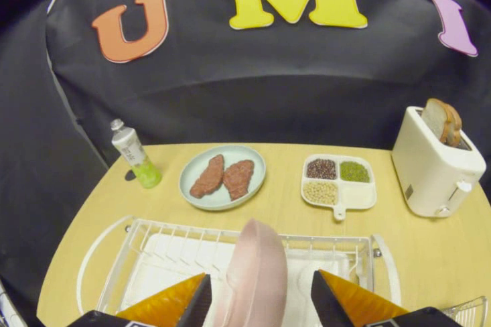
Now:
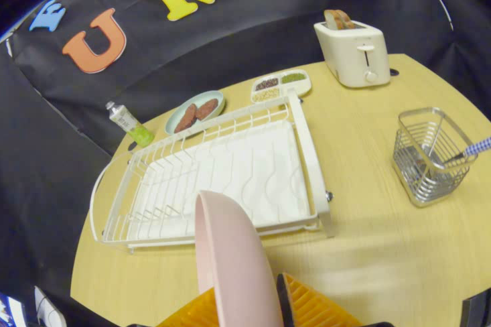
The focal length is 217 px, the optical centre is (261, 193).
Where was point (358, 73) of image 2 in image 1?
[434, 204]
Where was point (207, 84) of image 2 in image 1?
[242, 128]
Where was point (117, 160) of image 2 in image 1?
[111, 182]
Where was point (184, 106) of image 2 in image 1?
[209, 153]
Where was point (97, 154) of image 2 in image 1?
[88, 155]
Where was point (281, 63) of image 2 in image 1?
[339, 134]
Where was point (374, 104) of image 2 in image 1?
[429, 241]
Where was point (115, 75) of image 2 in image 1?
[137, 74]
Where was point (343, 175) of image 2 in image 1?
out of view
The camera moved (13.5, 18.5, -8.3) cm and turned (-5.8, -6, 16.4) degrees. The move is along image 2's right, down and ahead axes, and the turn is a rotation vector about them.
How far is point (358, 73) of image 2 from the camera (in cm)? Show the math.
In image 1: (434, 204)
Lens distortion: too large to triangulate
Estimated depth ≈ 34.9 cm
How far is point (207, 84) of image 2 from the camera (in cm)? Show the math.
In image 1: (242, 128)
Lens distortion: too large to triangulate
Estimated depth ≈ 67.6 cm
